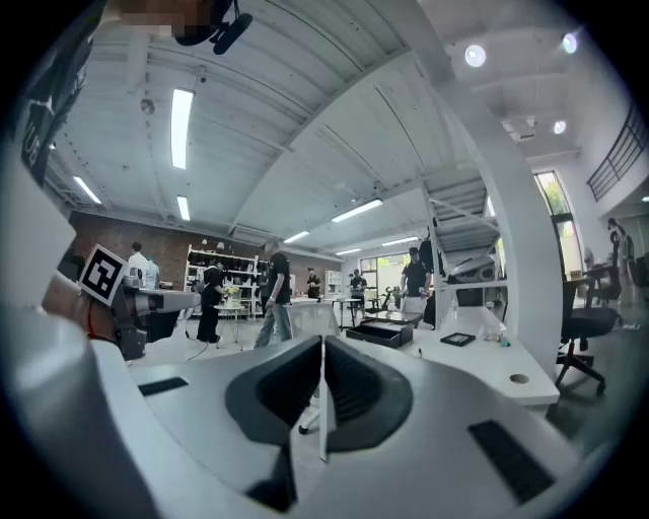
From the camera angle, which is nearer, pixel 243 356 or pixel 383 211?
pixel 243 356

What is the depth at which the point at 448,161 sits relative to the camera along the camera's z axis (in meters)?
1.860

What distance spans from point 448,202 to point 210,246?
5458mm

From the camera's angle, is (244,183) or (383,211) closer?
(244,183)

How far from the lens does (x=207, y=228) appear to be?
428.8 cm

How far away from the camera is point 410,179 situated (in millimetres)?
2486

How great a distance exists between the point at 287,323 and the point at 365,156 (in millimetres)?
2695

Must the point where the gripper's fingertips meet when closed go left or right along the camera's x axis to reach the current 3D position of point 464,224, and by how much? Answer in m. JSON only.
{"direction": "right", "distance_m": 1.000}

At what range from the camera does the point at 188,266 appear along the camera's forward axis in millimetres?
3357

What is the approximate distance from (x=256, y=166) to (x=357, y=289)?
3.662 metres

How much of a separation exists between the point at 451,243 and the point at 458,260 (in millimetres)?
622

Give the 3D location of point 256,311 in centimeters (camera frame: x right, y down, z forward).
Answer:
(-220.0, 159.9, 435.9)

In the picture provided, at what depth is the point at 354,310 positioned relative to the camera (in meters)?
4.076

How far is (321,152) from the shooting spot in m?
2.039

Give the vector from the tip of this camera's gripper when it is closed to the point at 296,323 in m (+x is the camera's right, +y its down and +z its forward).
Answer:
(-0.219, 0.424, 0.976)

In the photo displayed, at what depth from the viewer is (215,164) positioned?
6.626 ft

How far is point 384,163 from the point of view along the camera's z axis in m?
2.184

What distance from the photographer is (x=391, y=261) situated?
5.136 m

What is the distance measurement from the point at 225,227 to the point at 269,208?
200.2 cm

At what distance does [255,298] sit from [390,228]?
4.914 meters

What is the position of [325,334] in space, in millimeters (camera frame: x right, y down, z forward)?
(-15, 620, 1208)

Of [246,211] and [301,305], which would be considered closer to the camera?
[301,305]

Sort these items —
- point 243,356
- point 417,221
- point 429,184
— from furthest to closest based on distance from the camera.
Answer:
point 417,221, point 429,184, point 243,356

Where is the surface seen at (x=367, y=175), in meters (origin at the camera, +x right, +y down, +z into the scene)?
(0.742, -1.540, 2.514)

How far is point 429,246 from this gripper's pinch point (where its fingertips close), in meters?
1.191

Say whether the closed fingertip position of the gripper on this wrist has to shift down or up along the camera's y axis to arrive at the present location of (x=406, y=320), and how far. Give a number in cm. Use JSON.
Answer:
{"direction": "down", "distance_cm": 63.3}

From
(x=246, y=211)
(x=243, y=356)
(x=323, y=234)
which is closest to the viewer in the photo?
(x=243, y=356)
